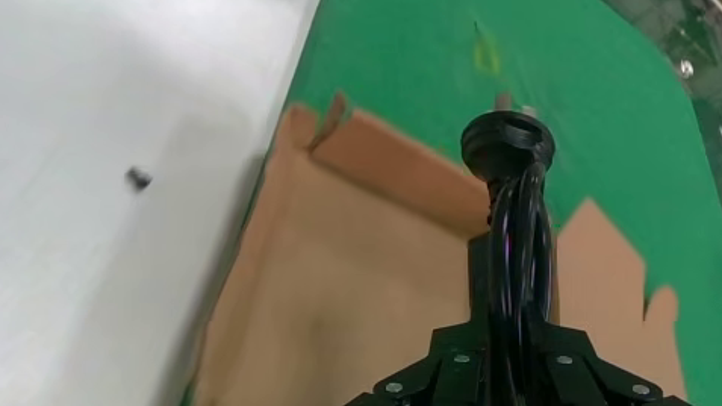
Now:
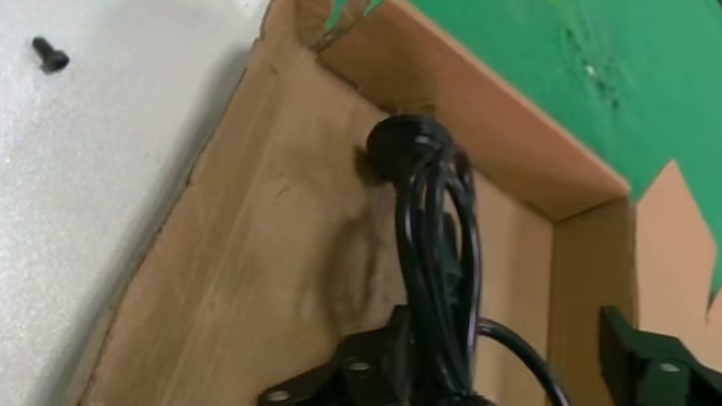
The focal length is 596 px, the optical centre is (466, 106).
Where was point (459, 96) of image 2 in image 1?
[412, 171]
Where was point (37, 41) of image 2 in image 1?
[131, 170]
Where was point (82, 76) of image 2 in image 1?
[160, 189]
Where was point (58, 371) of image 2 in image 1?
[167, 375]
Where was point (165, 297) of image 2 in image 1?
[229, 322]
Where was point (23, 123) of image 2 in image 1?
[129, 224]
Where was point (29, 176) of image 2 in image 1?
[136, 257]
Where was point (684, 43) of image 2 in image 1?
[621, 90]
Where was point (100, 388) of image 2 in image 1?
[203, 371]
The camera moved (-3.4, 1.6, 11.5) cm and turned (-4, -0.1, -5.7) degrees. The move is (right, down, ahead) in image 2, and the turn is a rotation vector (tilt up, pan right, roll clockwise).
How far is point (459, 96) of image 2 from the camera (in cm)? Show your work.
Same point in image 1: (412, 171)
Lens distortion: small
Corrected for the turn = (412, 171) rotated by (4, 0.1, 5.7) degrees = (409, 124)
Parallax in x = 409 - 459 = -50 px
Pixels from centre = 409 - 466 = -57 px
Depth = (focal length * move right - pixels from centre * move ahead) / parallax = (596 * (-3.4) - (-57) * 11.5) / (-50) = (-2026.4 - (-655.5)) / (-50) = -1370.9 / (-50) = 27.4 cm
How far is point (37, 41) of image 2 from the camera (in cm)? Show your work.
Same point in image 1: (131, 170)
Lens distortion: small
Corrected for the turn = (131, 170) rotated by (4, 0.1, 5.7) degrees = (131, 95)
Parallax in x = 131 - 37 = 94 px
Pixels from centre = 131 - 466 = -335 px
Depth = (focal length * move right - pixels from centre * move ahead) / parallax = (596 * (-3.4) - (-335) * 11.5) / 94 = (-2026.4 - (-3852.5)) / 94 = 1826.1 / 94 = 19.4 cm
